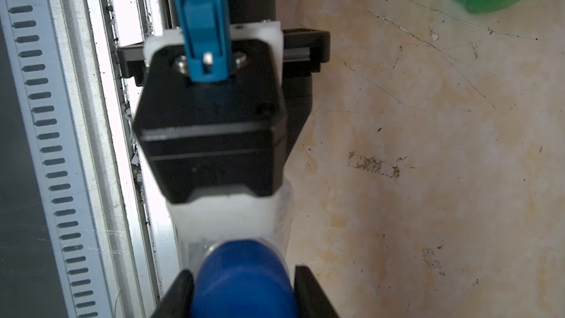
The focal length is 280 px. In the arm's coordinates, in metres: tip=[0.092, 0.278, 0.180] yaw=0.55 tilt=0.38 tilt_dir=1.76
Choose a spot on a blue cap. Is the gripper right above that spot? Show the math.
Blue cap: pixel (243, 302)
Going straight down, the gripper lands at: (247, 288)
Error right in the picture ≈ -0.004 m
Error up in the picture ≈ 0.011 m (measured in the arm's xy plane; from this camera angle, the point appears below the landing spot)
Picture right, in the arm's axes = (cos(yaw), sin(yaw)) = (cos(0.55), sin(0.55)) = (0.853, 0.523)
Picture up, in the arm's axes = (-sin(yaw), cos(yaw)) = (-0.523, 0.853)
Move = error right × picture right + error up × picture up = -0.004 × (0.853, 0.523) + 0.011 × (-0.523, 0.853) = (-0.009, 0.007) m
Goal = tip + move = (0.092, 0.278) + (-0.009, 0.007) = (0.083, 0.285) m
Length of the move = √((-0.009)² + 0.007²) = 0.011 m
Lined up (within 0.02 m)? 0.011 < 0.02, so yes
